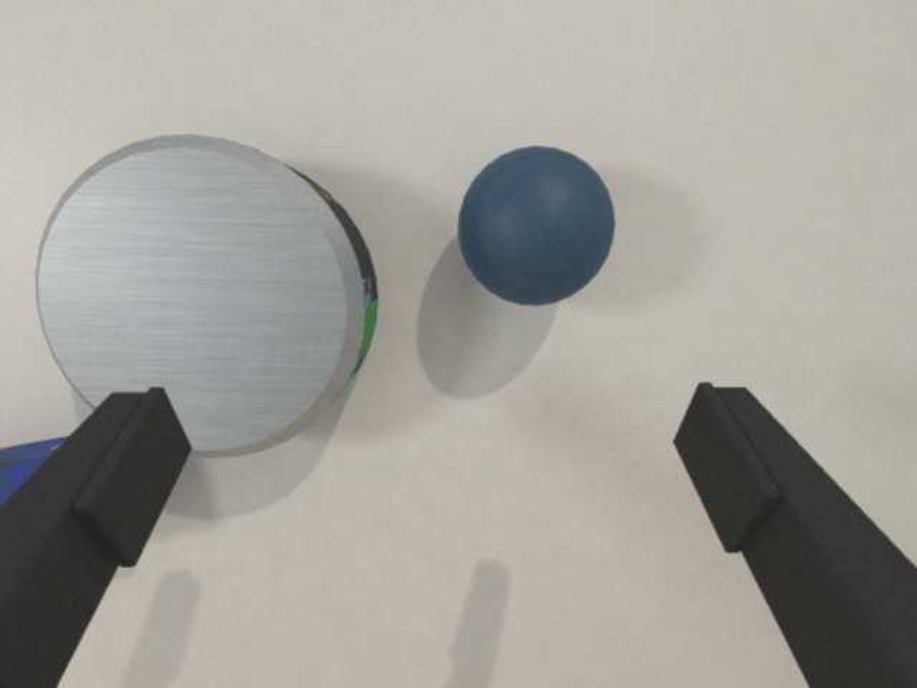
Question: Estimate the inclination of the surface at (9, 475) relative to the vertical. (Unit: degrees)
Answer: 90

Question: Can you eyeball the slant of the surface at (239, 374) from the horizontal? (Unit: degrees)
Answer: 0

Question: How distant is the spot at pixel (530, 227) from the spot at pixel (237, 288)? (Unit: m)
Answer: 0.075

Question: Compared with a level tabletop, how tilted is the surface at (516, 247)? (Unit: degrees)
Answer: 25

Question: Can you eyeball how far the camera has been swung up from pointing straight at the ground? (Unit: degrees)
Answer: 10

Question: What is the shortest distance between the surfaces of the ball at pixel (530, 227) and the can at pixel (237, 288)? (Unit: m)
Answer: 0.027

